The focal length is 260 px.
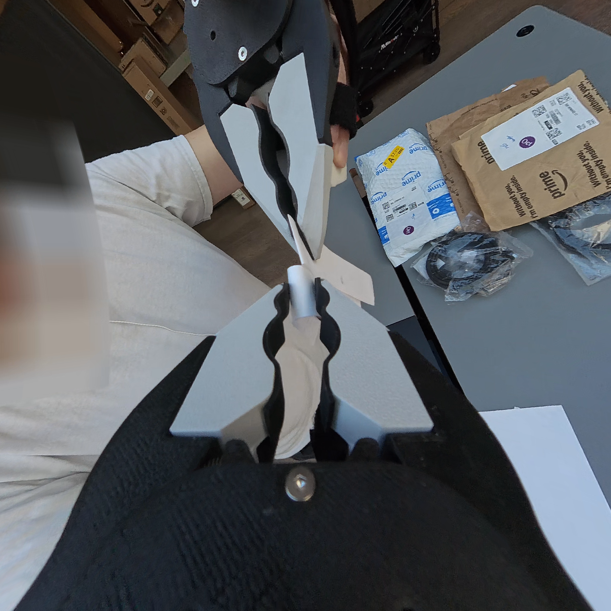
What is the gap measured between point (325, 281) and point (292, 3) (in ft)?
0.429

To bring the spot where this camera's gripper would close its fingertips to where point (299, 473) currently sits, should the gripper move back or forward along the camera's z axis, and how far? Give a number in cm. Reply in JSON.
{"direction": "back", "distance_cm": 10.1}

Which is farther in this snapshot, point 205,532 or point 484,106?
point 484,106

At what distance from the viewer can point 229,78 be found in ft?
0.472

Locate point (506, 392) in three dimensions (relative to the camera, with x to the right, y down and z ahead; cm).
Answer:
(34.8, 15.0, 44.5)

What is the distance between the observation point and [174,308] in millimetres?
359

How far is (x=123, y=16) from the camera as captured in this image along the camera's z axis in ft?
9.968

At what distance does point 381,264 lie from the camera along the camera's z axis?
0.655 metres

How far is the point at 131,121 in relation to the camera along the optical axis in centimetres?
208.5

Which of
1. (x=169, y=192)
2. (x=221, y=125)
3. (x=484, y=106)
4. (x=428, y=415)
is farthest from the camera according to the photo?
(x=484, y=106)

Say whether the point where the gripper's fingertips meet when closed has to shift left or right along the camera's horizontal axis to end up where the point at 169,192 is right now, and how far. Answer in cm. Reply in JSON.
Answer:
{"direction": "left", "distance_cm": 21.1}

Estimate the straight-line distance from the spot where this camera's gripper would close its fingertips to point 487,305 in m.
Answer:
0.501

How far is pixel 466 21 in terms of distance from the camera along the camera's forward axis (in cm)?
199.0

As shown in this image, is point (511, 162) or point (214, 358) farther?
point (511, 162)

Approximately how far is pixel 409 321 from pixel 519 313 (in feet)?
0.625

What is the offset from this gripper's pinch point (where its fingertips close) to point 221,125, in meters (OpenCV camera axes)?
(-0.050, -0.098, 0.005)

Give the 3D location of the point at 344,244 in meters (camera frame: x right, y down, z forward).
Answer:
(0.111, -0.174, 0.738)

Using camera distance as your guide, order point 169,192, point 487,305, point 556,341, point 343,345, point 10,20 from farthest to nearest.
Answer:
point 10,20 → point 487,305 → point 556,341 → point 169,192 → point 343,345

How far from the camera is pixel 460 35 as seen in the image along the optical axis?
1.974 metres

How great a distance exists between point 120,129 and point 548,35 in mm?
2722

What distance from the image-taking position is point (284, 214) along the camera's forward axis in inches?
6.23

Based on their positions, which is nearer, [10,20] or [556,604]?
[556,604]

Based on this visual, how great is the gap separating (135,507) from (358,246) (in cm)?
71.4

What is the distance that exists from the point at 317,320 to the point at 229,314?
282 mm

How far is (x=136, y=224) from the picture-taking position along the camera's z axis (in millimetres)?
366

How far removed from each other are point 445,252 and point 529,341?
22.3 cm

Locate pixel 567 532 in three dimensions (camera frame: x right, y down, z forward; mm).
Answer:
(367, 318, 359)
